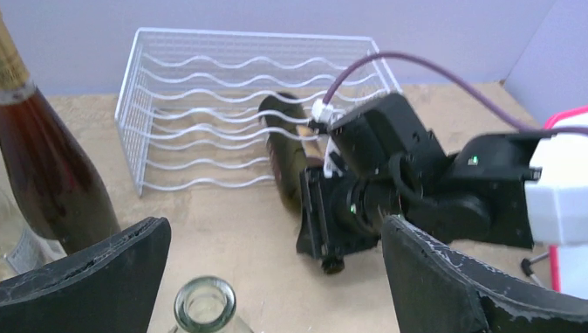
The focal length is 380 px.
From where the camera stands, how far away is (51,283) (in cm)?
8.1

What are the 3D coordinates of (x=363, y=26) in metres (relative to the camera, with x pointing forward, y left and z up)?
(0.691, -0.129, 0.259)

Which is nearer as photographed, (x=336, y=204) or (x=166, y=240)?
(x=166, y=240)

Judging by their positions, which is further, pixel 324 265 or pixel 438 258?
pixel 324 265

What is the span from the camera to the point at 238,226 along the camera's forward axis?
514 millimetres

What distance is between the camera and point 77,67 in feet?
2.06

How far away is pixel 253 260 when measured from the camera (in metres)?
0.48

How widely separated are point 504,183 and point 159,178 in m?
0.46

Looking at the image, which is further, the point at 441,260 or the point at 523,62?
the point at 523,62

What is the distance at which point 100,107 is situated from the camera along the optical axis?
0.64m

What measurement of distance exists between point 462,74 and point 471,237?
2.245 feet

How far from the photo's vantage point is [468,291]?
0.253 feet

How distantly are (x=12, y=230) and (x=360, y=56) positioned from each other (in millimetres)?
550

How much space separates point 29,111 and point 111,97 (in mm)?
414

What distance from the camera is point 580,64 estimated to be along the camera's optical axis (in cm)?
72.1

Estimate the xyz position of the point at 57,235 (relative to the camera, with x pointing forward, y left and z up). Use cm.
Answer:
(35.2, 22.4, -6.5)

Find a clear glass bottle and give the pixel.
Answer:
[205,306]

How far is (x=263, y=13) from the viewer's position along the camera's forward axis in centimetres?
63.1
